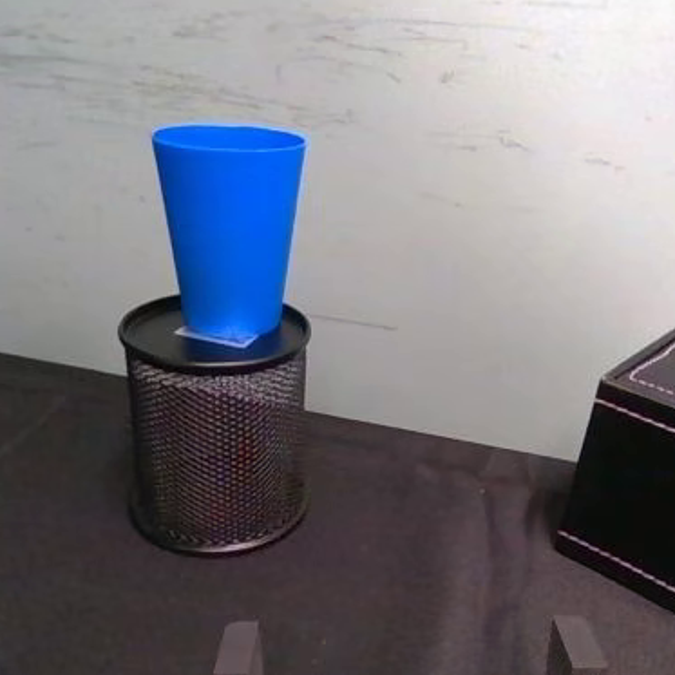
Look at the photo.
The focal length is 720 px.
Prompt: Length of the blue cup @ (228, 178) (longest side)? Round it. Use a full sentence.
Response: The length of the blue cup @ (228, 178) is about 4 in.

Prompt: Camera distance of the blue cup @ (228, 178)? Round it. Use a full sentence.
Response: The distance between the lens and the blue cup @ (228, 178) is 11 in.

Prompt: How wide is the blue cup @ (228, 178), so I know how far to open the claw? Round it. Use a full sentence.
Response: Side to side, the width of the blue cup @ (228, 178) is about 2 in.

